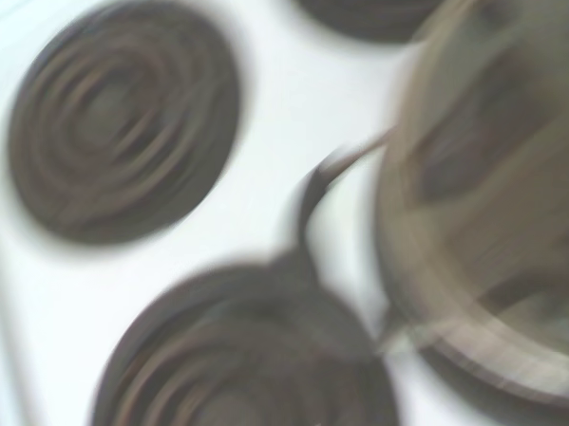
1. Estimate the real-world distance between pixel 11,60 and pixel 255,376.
31.3 centimetres
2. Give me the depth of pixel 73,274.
39.0 centimetres
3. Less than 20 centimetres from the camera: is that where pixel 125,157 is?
No
